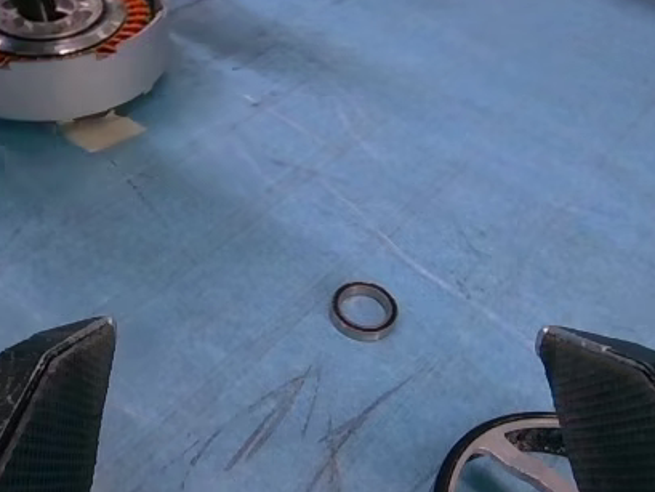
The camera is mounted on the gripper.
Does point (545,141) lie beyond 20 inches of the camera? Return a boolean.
False
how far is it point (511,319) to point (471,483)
The actual distance between point (511,319) and point (471,483) is close to 2.2 inches.
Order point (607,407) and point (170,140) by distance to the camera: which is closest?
Measured from the camera, the closer of point (607,407) and point (170,140) is point (607,407).
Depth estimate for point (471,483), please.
Point (471,483) is at a depth of 6.4 inches.
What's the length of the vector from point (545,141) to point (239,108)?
The Euclidean distance from point (545,141) to point (239,108) measures 5.0 inches.
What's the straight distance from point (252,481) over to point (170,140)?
Going straight from point (252,481) to point (170,140) covers 5.5 inches.
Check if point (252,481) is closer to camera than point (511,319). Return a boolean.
True
